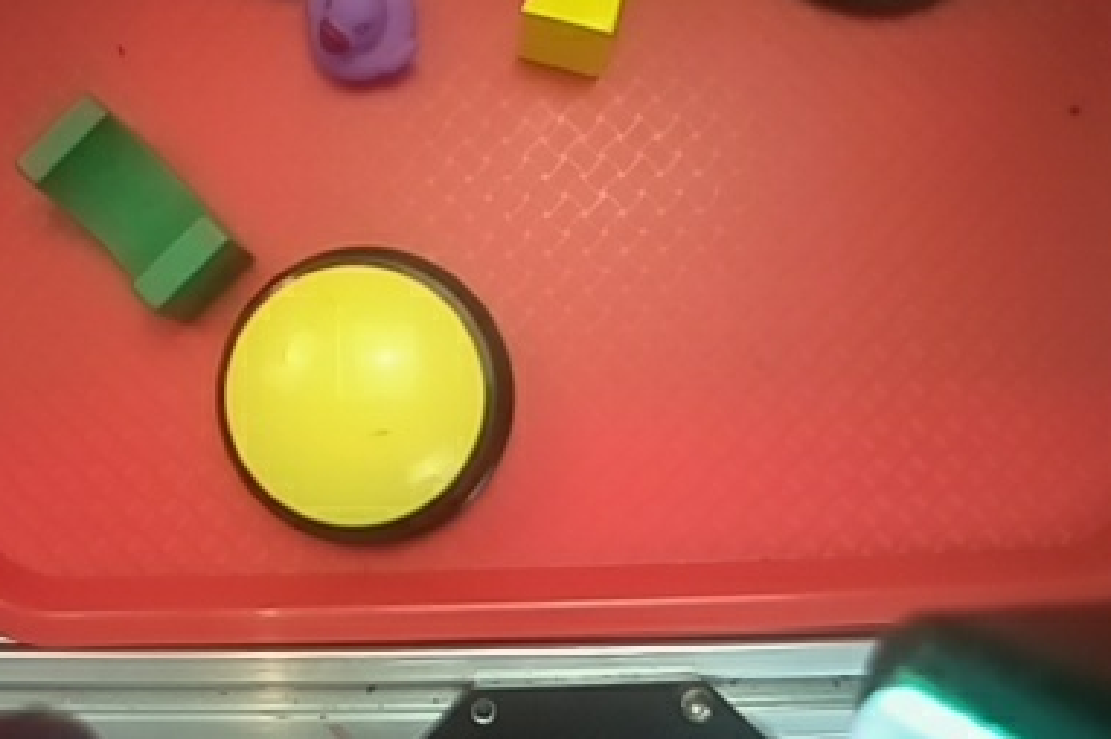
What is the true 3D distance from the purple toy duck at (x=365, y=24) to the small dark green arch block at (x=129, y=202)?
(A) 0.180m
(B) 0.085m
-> B
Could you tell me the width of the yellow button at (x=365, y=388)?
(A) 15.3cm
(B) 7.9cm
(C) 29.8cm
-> B
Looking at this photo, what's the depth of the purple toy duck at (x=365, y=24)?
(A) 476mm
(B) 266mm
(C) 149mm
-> B
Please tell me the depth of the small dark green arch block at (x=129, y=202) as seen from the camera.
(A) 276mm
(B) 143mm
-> A
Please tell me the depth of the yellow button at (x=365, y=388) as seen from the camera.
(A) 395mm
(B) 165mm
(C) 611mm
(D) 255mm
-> D
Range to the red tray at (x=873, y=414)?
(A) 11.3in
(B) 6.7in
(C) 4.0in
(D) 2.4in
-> A
